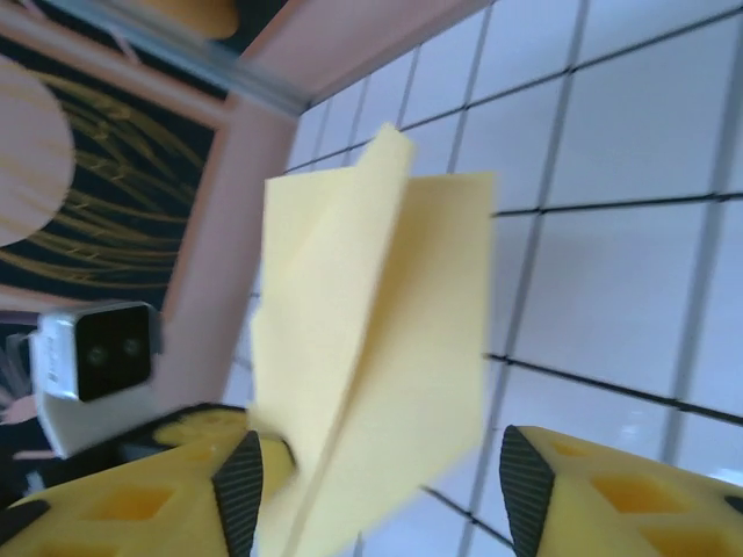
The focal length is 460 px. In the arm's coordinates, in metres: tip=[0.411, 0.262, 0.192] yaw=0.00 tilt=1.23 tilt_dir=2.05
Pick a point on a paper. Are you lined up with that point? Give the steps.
Paper: pixel (369, 319)
Going straight down, the gripper lands at: (728, 496)
Error right in the picture ≈ -0.040 m
Error up in the picture ≈ 0.053 m
Picture right, in the arm's axes = (cos(yaw), sin(yaw)) = (cos(0.00), sin(0.00)) = (1.000, 0.000)
Picture up, in the arm's axes = (-sin(yaw), cos(yaw)) = (0.000, 1.000)
Move = error right × picture right + error up × picture up = -0.040 × (1.000, 0.000) + 0.053 × (0.000, 1.000) = (-0.040, 0.053) m
Target = tip + move = (0.411, 0.262) + (-0.040, 0.053) = (0.371, 0.315) m
Length of the move = √((-0.040)² + 0.053²) = 0.066 m
Lined up (within 0.02 m)? 0.066 ≥ 0.02, so no
